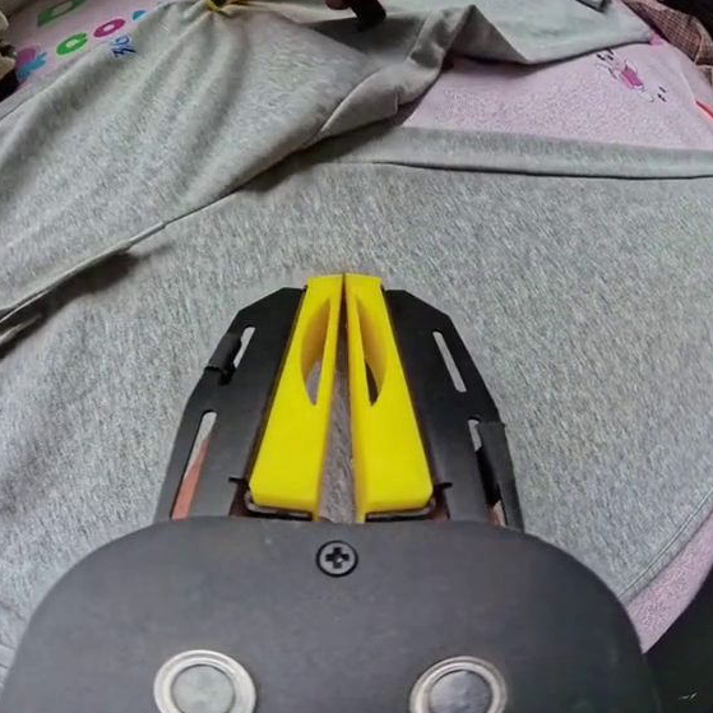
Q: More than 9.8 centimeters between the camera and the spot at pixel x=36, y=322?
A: yes
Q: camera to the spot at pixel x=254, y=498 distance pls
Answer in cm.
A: Somewhere near 6.8 centimeters.
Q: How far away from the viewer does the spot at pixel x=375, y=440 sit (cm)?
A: About 7.8 centimeters from the camera.
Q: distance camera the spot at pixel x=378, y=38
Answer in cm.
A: The spot at pixel x=378, y=38 sits about 24.9 centimeters away.
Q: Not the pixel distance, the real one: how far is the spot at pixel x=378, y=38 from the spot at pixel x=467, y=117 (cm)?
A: My estimate is 12.0 centimeters.
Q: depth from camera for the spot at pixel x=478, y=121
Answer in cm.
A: It's 25.3 centimeters away.
